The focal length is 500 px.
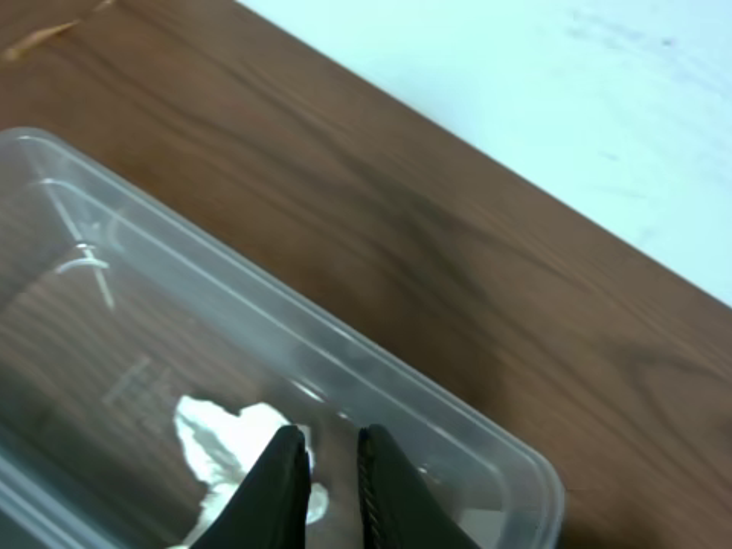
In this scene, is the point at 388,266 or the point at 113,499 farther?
the point at 388,266

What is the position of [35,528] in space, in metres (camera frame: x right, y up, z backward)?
(-0.165, -0.127, -0.235)

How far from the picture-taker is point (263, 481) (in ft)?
0.228

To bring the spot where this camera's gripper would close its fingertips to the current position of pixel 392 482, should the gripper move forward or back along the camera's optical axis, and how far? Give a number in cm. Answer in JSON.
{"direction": "back", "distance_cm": 2.5}

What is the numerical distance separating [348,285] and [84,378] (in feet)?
0.585

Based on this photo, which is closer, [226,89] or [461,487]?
[461,487]

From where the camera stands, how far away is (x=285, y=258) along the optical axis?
0.352 meters

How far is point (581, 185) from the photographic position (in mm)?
413

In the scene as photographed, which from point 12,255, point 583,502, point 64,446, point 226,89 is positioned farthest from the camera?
point 226,89

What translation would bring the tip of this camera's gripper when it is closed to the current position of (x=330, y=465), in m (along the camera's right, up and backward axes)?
(-0.014, -0.080, -0.199)

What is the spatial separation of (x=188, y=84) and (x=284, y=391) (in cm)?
27.1

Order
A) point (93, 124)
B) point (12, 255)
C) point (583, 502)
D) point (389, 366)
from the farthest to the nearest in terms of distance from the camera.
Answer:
point (93, 124), point (583, 502), point (12, 255), point (389, 366)

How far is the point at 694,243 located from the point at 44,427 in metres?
0.466

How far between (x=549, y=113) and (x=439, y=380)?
0.719 feet

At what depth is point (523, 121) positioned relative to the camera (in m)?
0.402

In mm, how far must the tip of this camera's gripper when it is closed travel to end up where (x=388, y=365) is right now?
146

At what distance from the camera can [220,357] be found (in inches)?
12.12

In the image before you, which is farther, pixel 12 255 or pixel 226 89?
pixel 226 89

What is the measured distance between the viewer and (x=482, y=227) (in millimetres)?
402

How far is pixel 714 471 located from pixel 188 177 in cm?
42.5

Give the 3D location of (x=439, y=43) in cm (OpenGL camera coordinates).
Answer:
(5.8, 18.3, -39.6)

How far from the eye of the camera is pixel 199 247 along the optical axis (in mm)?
259

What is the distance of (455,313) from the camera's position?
0.362 metres

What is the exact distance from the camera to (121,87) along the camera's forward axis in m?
0.389

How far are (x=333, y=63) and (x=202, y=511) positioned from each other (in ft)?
1.248

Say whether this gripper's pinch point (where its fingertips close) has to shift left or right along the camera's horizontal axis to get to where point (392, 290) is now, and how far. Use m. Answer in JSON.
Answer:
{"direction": "right", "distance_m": 0.026}

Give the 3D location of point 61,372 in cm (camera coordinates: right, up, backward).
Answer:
(-18.2, -5.9, -28.2)
